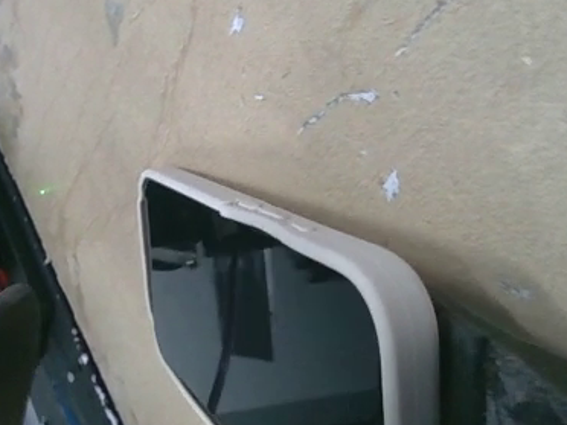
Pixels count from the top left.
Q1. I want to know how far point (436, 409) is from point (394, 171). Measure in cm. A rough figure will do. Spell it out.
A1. five centimetres

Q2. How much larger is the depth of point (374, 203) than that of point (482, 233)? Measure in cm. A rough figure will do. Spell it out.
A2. two centimetres

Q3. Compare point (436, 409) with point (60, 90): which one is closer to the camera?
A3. point (436, 409)

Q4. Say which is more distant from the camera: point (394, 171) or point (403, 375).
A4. point (394, 171)

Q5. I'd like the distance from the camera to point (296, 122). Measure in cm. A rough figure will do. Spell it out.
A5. eighteen centimetres

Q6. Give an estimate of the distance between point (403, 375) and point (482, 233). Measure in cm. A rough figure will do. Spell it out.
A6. four centimetres

